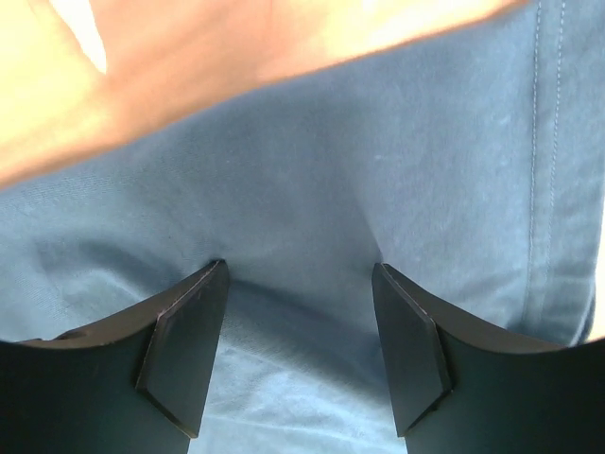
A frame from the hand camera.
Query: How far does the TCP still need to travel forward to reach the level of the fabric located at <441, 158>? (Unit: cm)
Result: Approximately 2.5 centimetres.
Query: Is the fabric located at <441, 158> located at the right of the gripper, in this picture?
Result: yes
